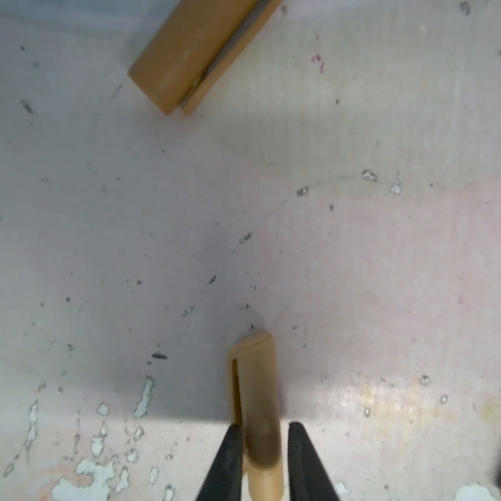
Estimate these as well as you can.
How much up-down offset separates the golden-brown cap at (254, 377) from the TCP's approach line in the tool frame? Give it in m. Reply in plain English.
Moving 0.02 m up aligns it.
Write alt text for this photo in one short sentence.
A gripper reaches over a tan pen cap on a worn, pale surface, with another cap near the top.
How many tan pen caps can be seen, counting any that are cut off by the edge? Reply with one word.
Two
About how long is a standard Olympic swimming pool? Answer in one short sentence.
An Olympic swimming pool is 50 metres long.
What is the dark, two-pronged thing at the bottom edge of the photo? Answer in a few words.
The gripper's fingers
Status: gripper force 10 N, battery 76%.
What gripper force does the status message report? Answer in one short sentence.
The reported gripper force is 10 N.
